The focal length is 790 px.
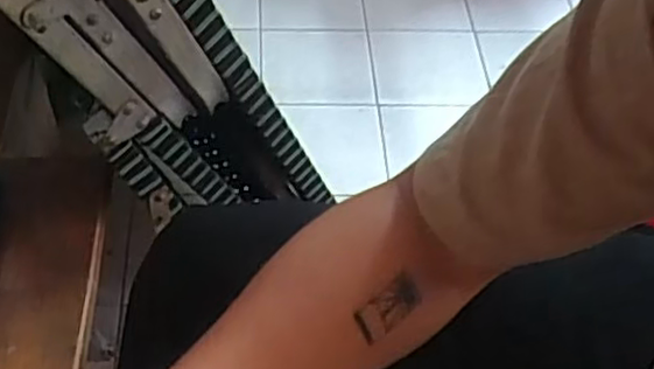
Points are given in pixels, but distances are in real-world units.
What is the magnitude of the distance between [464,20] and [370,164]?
1.170ft

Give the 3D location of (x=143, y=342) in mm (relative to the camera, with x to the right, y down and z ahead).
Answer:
(-128, 111, 540)

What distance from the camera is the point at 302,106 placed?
131.6 cm

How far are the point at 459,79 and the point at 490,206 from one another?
992 mm

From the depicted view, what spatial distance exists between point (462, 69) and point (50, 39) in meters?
0.948

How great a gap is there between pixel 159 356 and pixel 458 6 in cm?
108.9

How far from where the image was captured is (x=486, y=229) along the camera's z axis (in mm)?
389

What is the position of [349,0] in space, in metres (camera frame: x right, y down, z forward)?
(0.039, -0.343, 1.490)

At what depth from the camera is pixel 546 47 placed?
1.183 ft

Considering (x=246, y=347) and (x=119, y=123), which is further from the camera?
(x=119, y=123)

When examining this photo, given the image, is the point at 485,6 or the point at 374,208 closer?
the point at 374,208

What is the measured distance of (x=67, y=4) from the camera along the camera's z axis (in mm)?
496

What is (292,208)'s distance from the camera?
534 millimetres

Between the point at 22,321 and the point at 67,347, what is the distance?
0.043 m

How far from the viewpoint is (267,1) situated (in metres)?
1.491

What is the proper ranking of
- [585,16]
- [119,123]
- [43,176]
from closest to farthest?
[585,16]
[119,123]
[43,176]

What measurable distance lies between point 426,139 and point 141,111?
0.759 metres

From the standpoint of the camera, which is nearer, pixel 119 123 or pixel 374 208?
pixel 374 208

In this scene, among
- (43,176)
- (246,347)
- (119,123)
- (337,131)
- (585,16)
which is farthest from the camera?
(337,131)

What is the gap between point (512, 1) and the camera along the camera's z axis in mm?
1465

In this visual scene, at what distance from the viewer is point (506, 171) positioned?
373mm

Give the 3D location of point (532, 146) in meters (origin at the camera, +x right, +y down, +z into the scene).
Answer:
(0.088, -0.016, 0.355)

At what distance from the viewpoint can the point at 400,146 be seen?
1.296 metres
